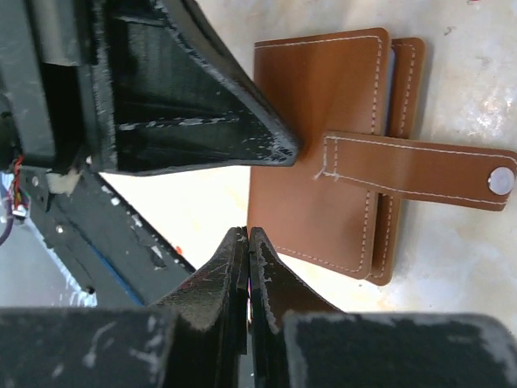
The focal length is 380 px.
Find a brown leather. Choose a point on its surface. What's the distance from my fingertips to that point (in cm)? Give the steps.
Where the fingertips would meet: at (247, 234), depth ~ 14.9 cm
Brown leather: at (320, 72), depth ~ 16.3 cm
Ahead = object depth - fingertip depth = 16.3 - 14.9 = 1.4 cm
Right of the fingertips ~ 3.1 cm
Down from the fingertips ~ -6.8 cm
Straight-line distance = sqrt(ahead**2 + right**2 + down**2) = sqrt(1.4**2 + 3.1**2 + (-6.8)**2) = 7.6 cm
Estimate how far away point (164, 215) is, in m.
0.27
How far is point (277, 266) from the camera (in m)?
0.10
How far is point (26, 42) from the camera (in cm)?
10.4
